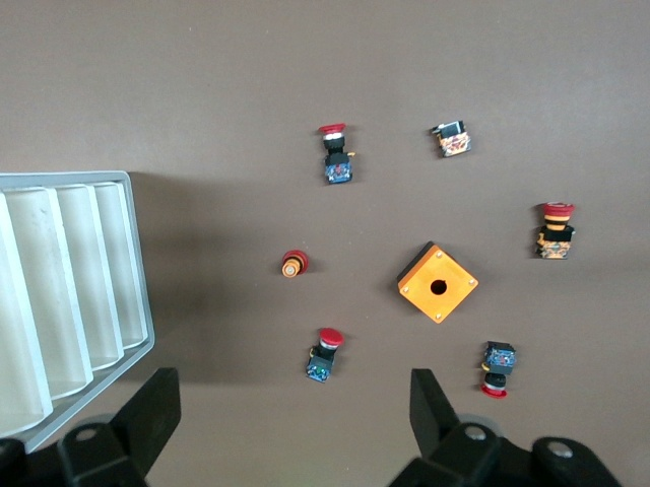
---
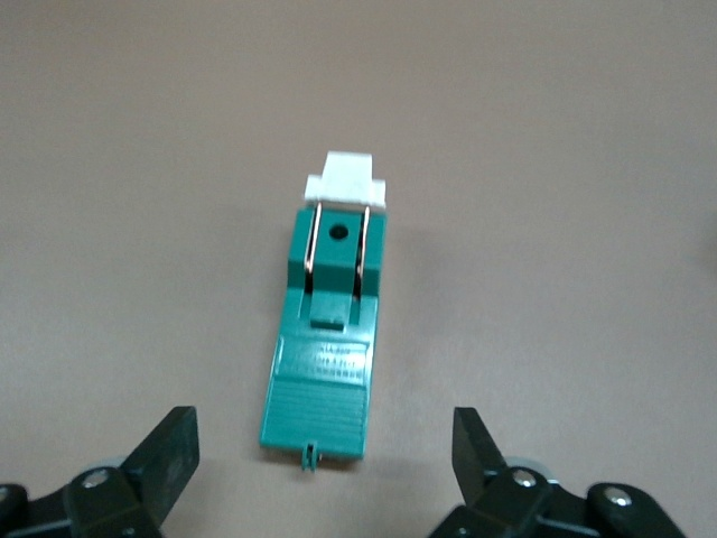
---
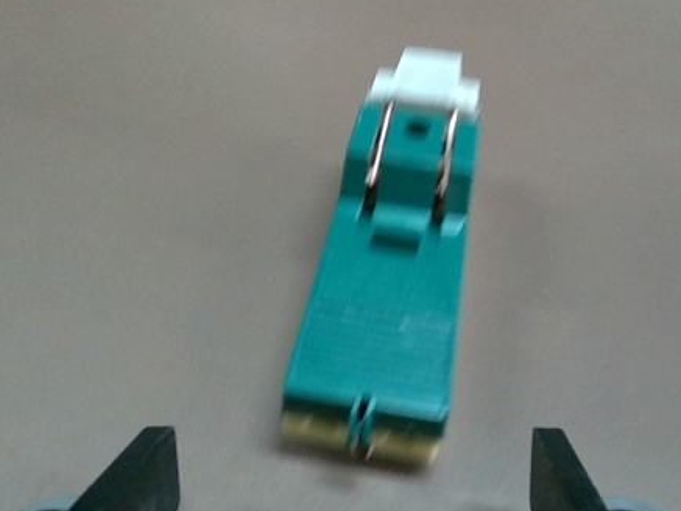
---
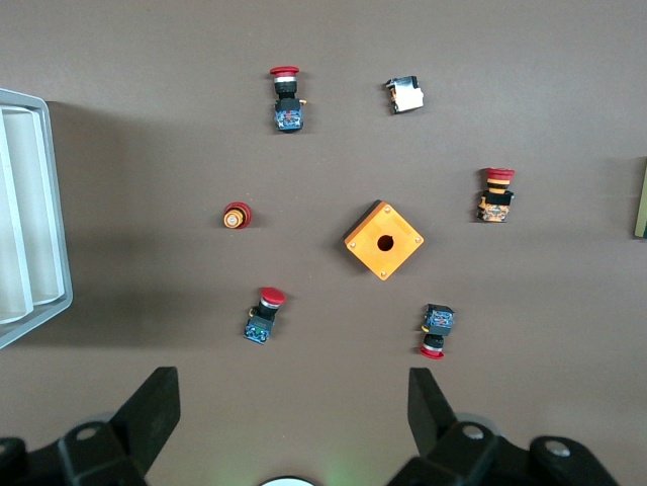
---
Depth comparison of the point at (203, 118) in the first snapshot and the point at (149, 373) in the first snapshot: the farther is the point at (149, 373) in the first snapshot.
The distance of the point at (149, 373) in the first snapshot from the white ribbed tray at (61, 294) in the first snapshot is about 24 cm.
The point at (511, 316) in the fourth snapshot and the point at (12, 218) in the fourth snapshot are 70 cm apart.
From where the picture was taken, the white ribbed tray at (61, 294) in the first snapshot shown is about 48 cm away.
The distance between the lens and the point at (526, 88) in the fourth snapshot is 54 cm.
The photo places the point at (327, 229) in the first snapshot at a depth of 58 cm.
